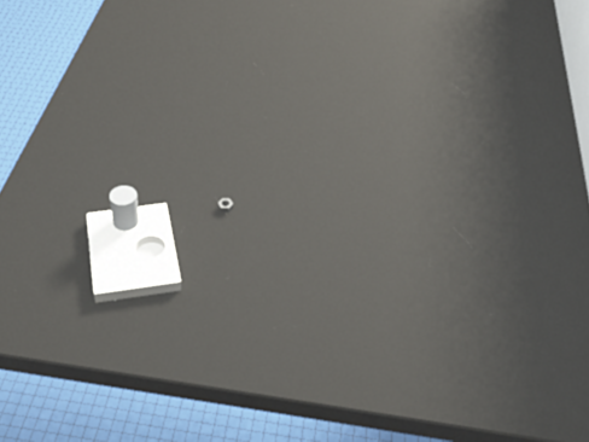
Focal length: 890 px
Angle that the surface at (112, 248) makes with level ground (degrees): 0°
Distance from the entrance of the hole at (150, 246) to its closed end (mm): 13 millimetres
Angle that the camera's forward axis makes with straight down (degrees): 44°
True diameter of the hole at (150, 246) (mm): 36 millimetres
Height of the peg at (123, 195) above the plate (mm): 44 millimetres
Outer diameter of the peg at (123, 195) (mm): 32 millimetres
